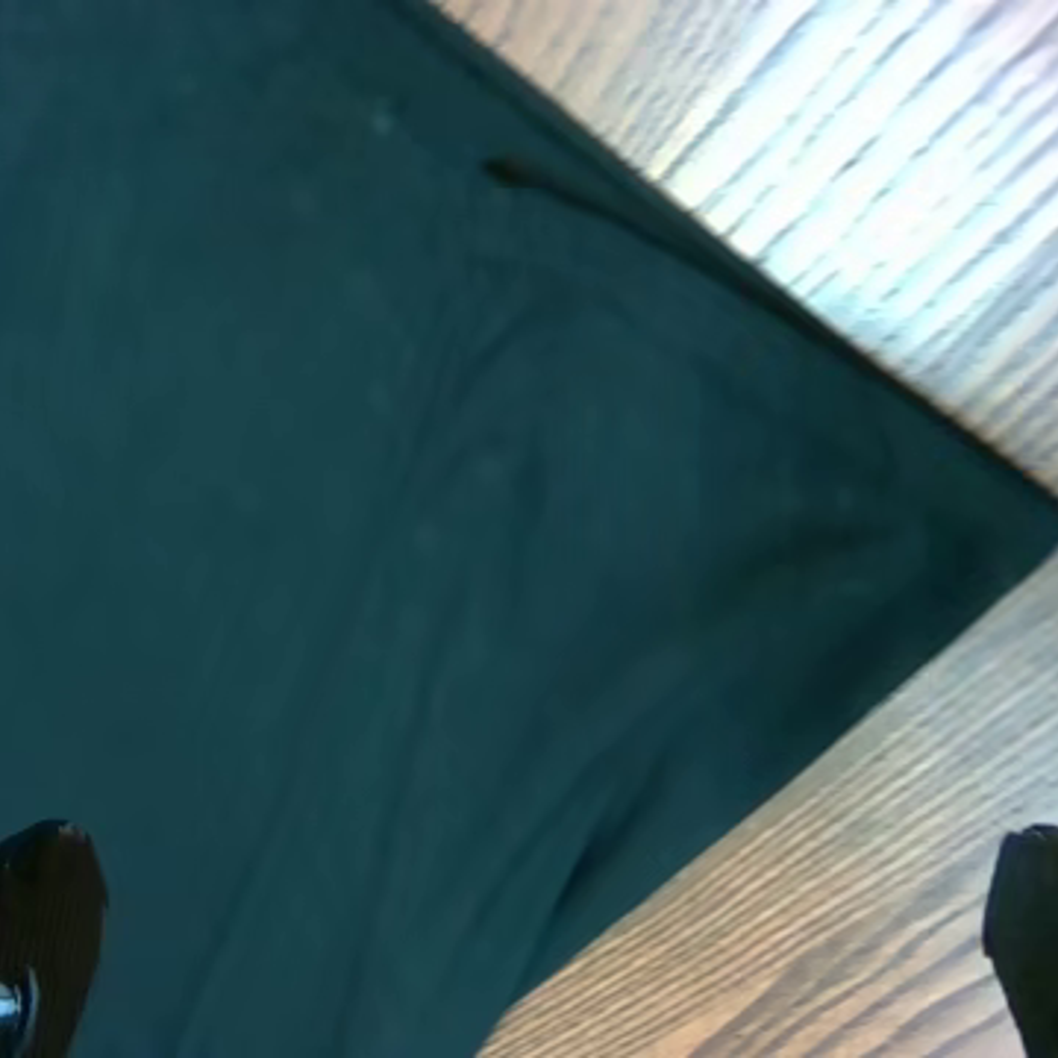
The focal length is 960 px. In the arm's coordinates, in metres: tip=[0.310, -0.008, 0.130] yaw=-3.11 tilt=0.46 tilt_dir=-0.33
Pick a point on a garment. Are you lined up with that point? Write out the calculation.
Garment: pixel (407, 539)
Where the gripper would land: (808, 529)
Offset right in the picture ≈ -0.111 m
Offset up in the picture ≈ -0.018 m
Picture right, in the arm's axes = (cos(yaw), sin(yaw)) = (cos(-3.11), sin(-3.11)) = (-1.000, -0.032)
Picture up, in the arm's axes = (-sin(yaw), cos(yaw)) = (0.032, -1.000)
Move = offset right × picture right + offset up × picture up = -0.111 × (-1.000, -0.032) + (-0.018) × (0.032, -1.000) = (0.110, 0.022) m
New position = tip + move = (0.310, -0.008) + (0.110, 0.022) = (0.420, 0.014) m
Distance to move = √(0.110² + 0.022²) = 0.112 m
Lined up (within 0.02 m)? 0.112 ≥ 0.02, so no
